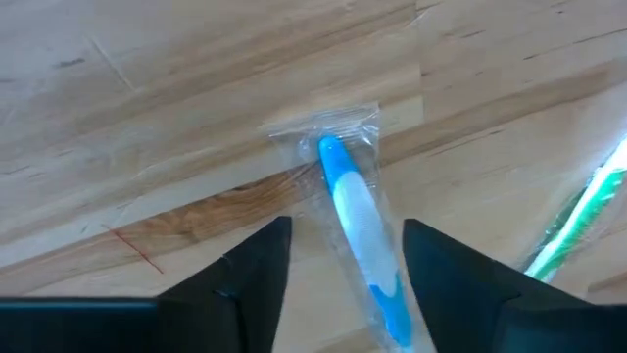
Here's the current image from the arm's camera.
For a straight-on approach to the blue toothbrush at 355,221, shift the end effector two millimetres right and ten millimetres up.
